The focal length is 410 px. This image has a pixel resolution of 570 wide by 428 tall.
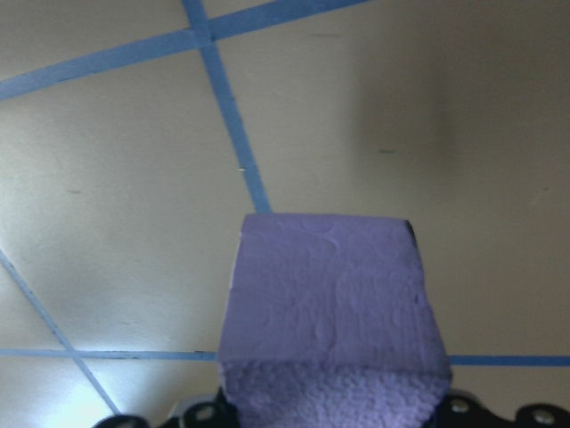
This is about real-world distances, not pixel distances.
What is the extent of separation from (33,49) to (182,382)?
0.290 meters

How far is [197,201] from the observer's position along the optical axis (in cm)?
25.8

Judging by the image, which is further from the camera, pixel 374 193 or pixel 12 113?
pixel 12 113

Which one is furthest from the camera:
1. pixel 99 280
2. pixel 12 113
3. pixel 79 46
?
pixel 99 280

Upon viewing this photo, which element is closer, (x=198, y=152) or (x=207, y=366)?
(x=198, y=152)

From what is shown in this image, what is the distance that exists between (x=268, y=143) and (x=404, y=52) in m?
0.082

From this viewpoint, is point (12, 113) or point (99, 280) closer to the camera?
point (12, 113)

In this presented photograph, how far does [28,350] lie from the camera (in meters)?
0.408

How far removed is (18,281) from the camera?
346 millimetres

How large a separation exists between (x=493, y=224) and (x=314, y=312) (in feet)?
0.509

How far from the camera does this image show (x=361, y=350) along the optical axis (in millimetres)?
99

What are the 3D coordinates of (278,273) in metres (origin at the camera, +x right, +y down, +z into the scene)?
(-0.003, 0.017, 0.118)

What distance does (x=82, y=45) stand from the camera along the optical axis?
218 mm

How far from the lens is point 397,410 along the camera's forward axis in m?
0.105

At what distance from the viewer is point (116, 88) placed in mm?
227

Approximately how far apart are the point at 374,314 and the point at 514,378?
23.5cm

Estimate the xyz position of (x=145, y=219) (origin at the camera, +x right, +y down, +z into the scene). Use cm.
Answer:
(-9.6, 0.4, 27.7)

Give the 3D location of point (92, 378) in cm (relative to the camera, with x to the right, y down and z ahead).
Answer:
(-19.6, 16.5, 41.0)

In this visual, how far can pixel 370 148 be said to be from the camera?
0.214m

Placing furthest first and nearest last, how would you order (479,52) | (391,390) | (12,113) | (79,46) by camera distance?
(12,113) → (79,46) → (479,52) → (391,390)

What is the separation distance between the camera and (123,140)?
0.245m

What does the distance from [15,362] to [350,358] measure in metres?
0.461

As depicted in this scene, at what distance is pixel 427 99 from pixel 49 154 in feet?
0.757
